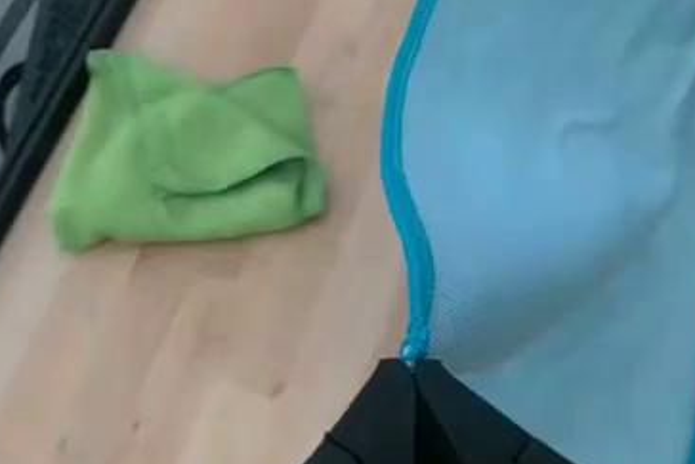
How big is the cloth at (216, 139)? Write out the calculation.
Real size ≈ 17.9 cm
Opposite edges: (70, 152), (310, 132)
Size in the image = √((310 - 70)² + (152 - 132)²) = 241 px
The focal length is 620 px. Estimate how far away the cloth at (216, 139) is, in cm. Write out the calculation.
Distance from the camera = focal length × real size / size in the image = 620 × 17.9 / 241 = 46.0 cm
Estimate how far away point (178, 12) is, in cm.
52.0
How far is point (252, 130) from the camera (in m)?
0.44
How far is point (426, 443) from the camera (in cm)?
8.6
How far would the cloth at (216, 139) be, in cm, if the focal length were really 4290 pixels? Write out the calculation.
Distance from the camera = focal length × real size / size in the image = 4290 × 17.9 / 241 = 318.6 cm
